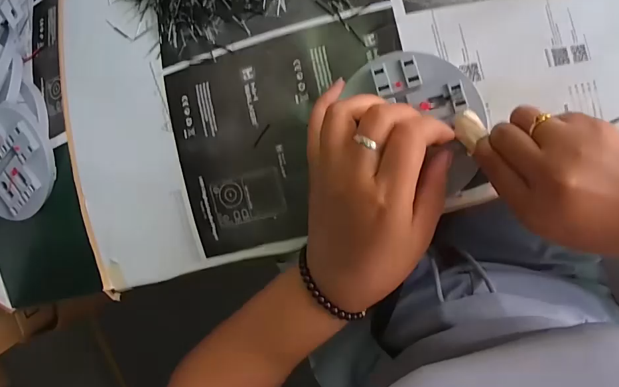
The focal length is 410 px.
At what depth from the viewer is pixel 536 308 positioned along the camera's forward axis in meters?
0.34

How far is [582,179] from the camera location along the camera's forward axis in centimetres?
16.9

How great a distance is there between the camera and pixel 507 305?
0.34 metres

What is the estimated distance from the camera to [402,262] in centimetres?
23.2

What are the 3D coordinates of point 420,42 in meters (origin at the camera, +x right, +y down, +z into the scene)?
(0.074, -0.107, 0.265)

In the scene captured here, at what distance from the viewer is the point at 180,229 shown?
1.015ft

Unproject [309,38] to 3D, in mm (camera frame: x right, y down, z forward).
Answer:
(-4, -109, 277)

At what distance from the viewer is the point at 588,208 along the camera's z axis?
0.560 ft

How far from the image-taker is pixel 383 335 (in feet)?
1.29

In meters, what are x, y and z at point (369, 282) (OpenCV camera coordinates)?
(0.034, 0.052, 0.234)

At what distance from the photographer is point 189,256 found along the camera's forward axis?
1.024 ft

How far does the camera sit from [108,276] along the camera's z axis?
326 mm
